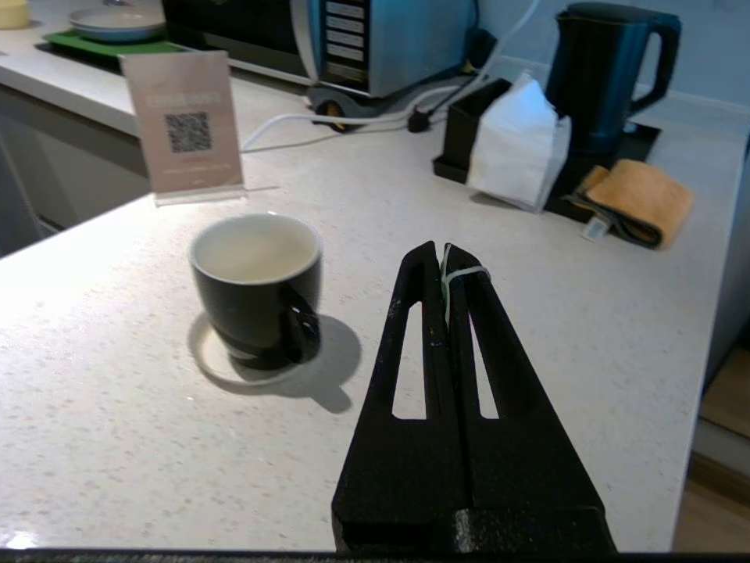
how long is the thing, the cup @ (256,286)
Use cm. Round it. 12
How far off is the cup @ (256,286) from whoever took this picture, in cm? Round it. 33
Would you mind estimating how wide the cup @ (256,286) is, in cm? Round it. 8
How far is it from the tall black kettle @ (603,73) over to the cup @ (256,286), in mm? 587
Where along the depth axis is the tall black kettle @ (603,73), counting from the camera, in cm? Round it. 68
